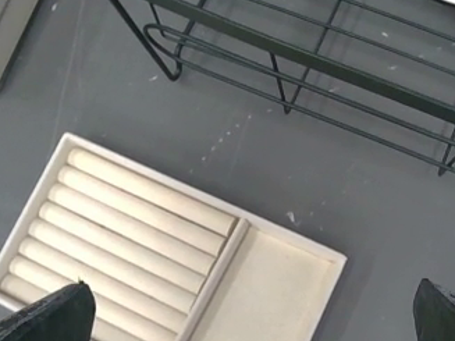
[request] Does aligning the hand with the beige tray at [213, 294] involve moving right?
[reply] no
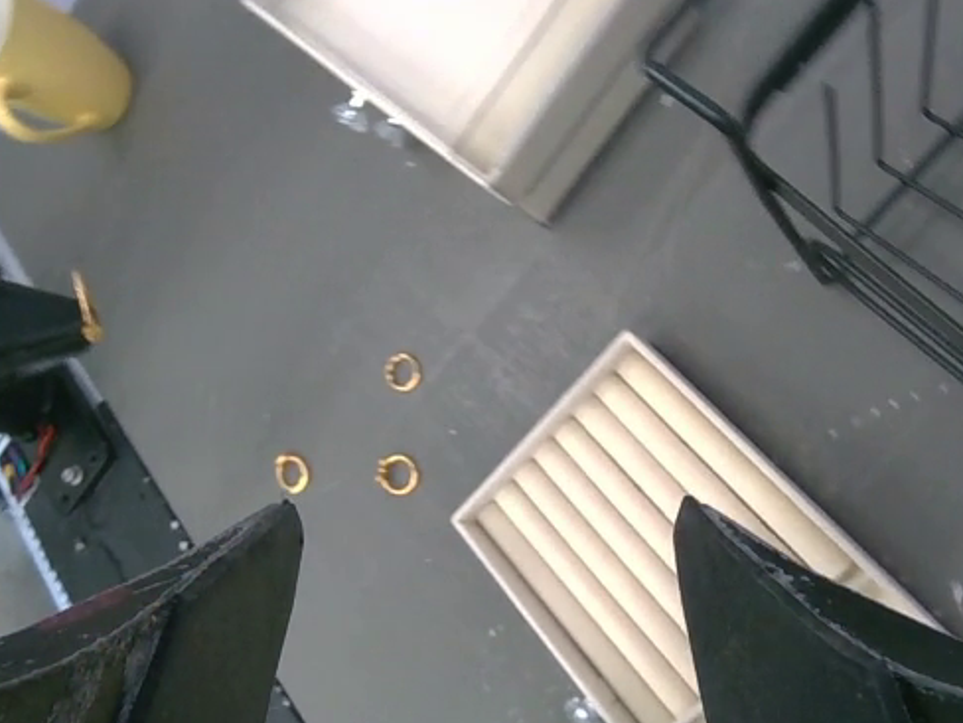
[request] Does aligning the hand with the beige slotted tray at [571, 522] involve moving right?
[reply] yes
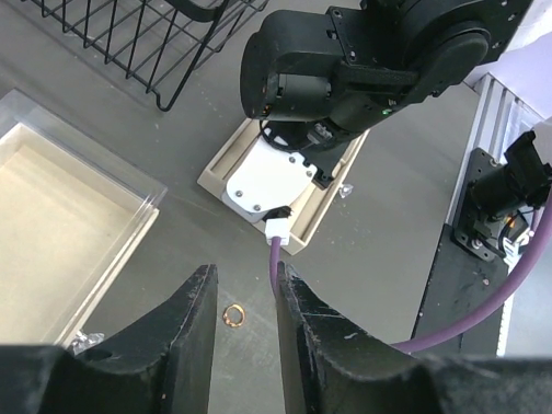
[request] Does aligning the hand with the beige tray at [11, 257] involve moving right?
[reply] no
